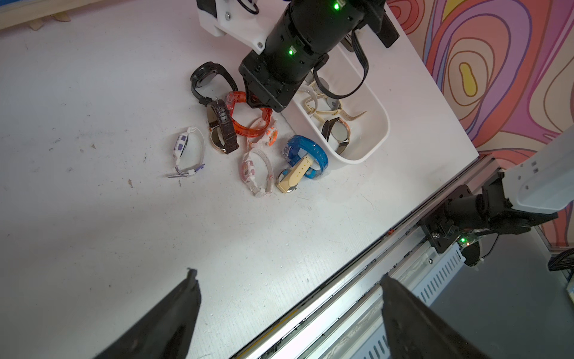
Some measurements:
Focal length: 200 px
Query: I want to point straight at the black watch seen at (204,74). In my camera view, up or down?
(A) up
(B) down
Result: A
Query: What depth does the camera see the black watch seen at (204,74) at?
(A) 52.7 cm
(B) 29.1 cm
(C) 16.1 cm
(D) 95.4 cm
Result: B
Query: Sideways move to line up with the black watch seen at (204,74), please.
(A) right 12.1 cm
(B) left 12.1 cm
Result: B
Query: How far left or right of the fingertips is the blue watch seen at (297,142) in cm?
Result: right 1.6 cm
